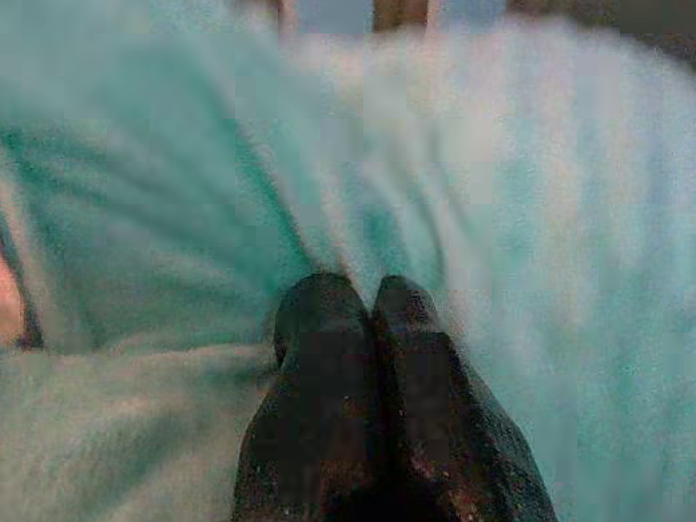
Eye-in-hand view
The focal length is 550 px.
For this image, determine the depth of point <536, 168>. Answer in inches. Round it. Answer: 4 inches or so.
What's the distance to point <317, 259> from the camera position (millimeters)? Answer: It's about 99 millimeters away.
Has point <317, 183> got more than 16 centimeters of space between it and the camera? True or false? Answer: False
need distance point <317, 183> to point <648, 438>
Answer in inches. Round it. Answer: Approximately 3 inches.
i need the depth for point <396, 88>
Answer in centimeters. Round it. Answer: 13 centimeters or so.
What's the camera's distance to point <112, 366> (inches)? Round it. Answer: That's 3 inches.
